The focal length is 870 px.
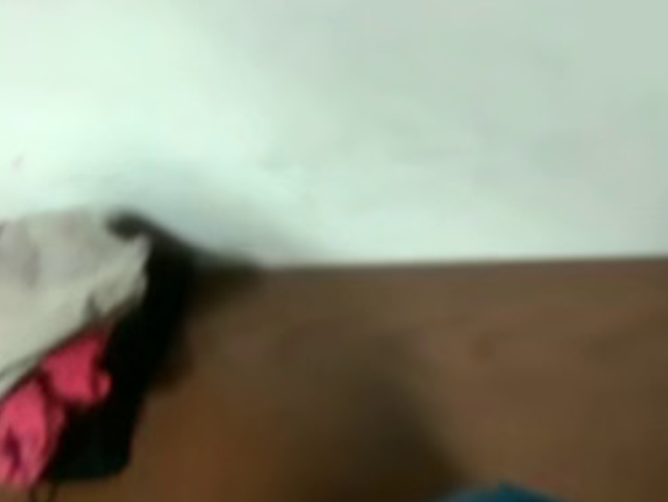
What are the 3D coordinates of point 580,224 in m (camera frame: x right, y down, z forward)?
(0.225, -0.025, 0.770)

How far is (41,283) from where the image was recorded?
81.0 centimetres

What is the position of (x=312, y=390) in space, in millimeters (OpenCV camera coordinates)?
(-17, 129, 815)

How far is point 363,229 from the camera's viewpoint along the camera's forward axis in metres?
0.862

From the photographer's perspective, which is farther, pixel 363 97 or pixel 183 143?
pixel 183 143

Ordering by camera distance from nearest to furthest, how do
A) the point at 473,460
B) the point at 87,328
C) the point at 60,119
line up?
the point at 473,460, the point at 87,328, the point at 60,119

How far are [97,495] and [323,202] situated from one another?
33.6cm

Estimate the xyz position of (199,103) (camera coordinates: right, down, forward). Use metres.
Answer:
(-0.112, -0.128, 0.799)

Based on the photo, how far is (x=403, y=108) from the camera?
733 millimetres

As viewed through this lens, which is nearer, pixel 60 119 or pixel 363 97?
pixel 363 97

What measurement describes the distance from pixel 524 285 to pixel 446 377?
0.118m

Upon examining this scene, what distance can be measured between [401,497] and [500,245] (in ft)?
0.853

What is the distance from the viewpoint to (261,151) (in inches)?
32.36

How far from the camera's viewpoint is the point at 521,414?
2.345 feet

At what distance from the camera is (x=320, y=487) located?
74.1 cm

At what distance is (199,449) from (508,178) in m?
0.371

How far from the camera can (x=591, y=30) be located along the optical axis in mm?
625

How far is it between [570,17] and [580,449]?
334mm

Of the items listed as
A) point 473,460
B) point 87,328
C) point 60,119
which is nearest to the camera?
point 473,460

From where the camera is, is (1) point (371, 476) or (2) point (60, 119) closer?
(1) point (371, 476)

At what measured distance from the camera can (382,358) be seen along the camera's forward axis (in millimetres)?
811

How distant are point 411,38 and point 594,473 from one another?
36.8cm

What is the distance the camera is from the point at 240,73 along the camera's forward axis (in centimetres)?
76.1
